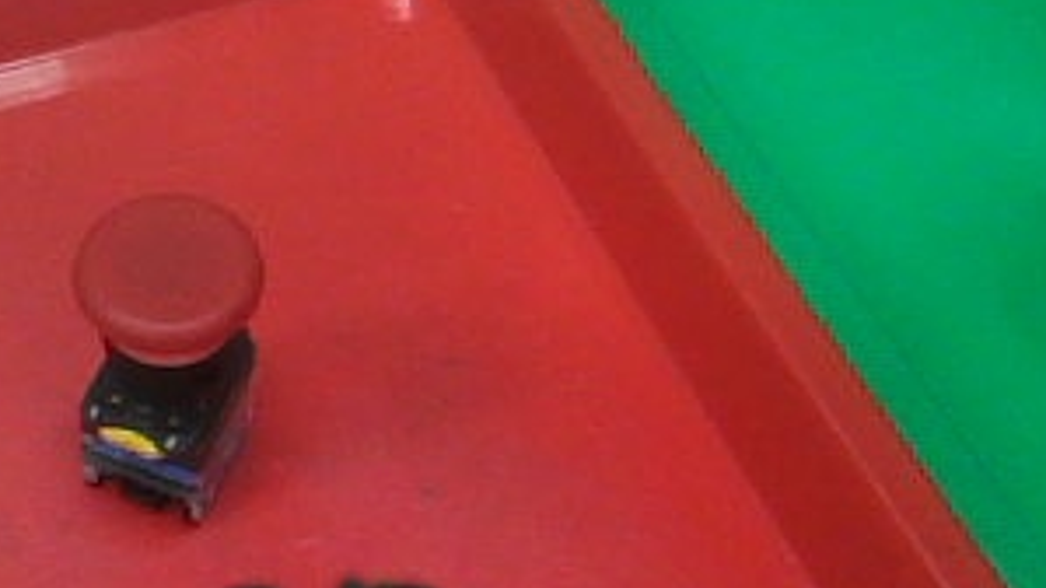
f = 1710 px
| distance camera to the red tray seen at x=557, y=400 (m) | 0.42 |
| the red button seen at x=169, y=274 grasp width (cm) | 4 |
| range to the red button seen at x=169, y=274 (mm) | 340 |
